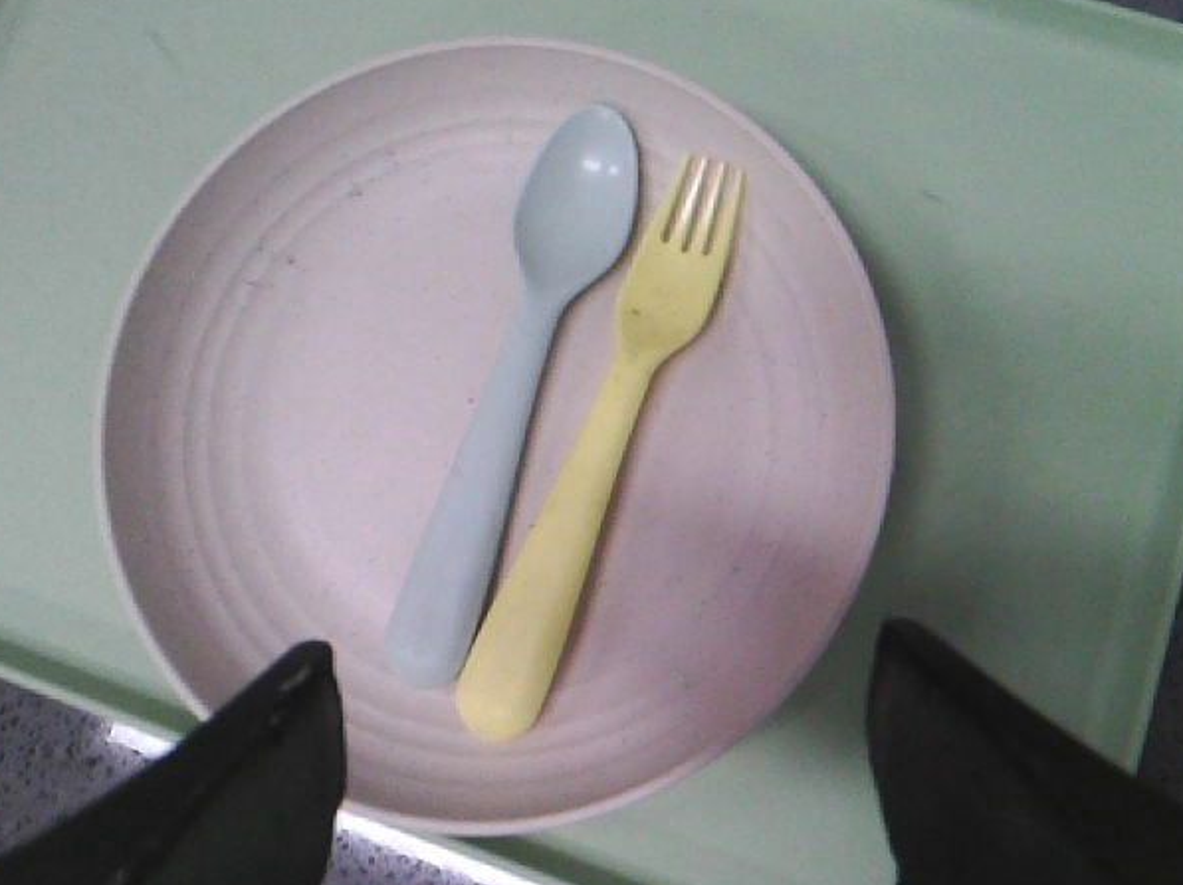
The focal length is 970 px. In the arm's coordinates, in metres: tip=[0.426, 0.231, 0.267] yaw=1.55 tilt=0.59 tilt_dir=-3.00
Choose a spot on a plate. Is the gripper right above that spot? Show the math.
Plate: at (325, 292)
Where the gripper would land: (680, 680)
Offset right in the image ≈ -0.095 m
Offset up in the image ≈ 0.108 m
Image right, in the arm's axes = (cos(yaw), sin(yaw)) = (cos(1.55), sin(1.55)) = (0.021, 1.000)
Image up, in the arm's axes = (-sin(yaw), cos(yaw)) = (-1.000, 0.021)
Move = offset right · image right + offset up · image up = -0.095 · (0.021, 1.000) + 0.108 · (-1.000, 0.021) = (-0.110, -0.093) m
Goal = tip + move = (0.426, 0.231) + (-0.110, -0.093) = (0.316, 0.138) m
Distance to move = √((-0.110)² + (-0.093)²) = 0.144 m
Lined up (within 0.02 m)? 0.144 ≥ 0.02, so no
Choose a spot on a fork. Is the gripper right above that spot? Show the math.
Fork: at (674, 278)
Where the gripper would land: (680, 680)
Offset right in the image ≈ 0.003 m
Offset up in the image ≈ 0.107 m
Image right, in the arm's axes = (cos(yaw), sin(yaw)) = (cos(1.55), sin(1.55)) = (0.021, 1.000)
Image up, in the arm's axes = (-sin(yaw), cos(yaw)) = (-1.000, 0.021)
Move = offset right · image right + offset up · image up = 0.003 · (0.021, 1.000) + 0.107 · (-1.000, 0.021) = (-0.107, 0.005) m
Goal = tip + move = (0.426, 0.231) + (-0.107, 0.005) = (0.319, 0.236) m
Distance to move = √((-0.107)² + 0.005²) = 0.107 m
Lined up (within 0.02 m)? 0.107 ≥ 0.02, so no
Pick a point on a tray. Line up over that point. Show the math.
Tray: at (1023, 153)
Where the gripper would land: (680, 680)
Offset right in the image ≈ 0.100 m
Offset up in the image ≈ 0.142 m
Image right, in the arm's axes = (cos(yaw), sin(yaw)) = (cos(1.55), sin(1.55)) = (0.021, 1.000)
Image up, in the arm's axes = (-sin(yaw), cos(yaw)) = (-1.000, 0.021)
Move = offset right · image right + offset up · image up = 0.100 · (0.021, 1.000) + 0.142 · (-1.000, 0.021) = (-0.140, 0.103) m
Goal = tip + move = (0.426, 0.231) + (-0.140, 0.103) = (0.286, 0.334) m
Distance to move = √((-0.140)² + 0.103²) = 0.174 m
Already lined up (within 0.02 m)? 0.174 ≥ 0.02, so no
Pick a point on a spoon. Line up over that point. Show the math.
Spoon: at (577, 204)
Where the gripper would land: (680, 680)
Offset right in the image ≈ -0.024 m
Offset up in the image ≈ 0.128 m
Image right, in the arm's axes = (cos(yaw), sin(yaw)) = (cos(1.55), sin(1.55)) = (0.021, 1.000)
Image up, in the arm's axes = (-sin(yaw), cos(yaw)) = (-1.000, 0.021)
Move = offset right · image right + offset up · image up = -0.024 · (0.021, 1.000) + 0.128 · (-1.000, 0.021) = (-0.129, -0.021) m
Goal = tip + move = (0.426, 0.231) + (-0.129, -0.021) = (0.297, 0.210) m
Distance to move = √((-0.129)² + (-0.021)²) = 0.131 m
Already lined up (within 0.02 m)? 0.131 ≥ 0.02, so no
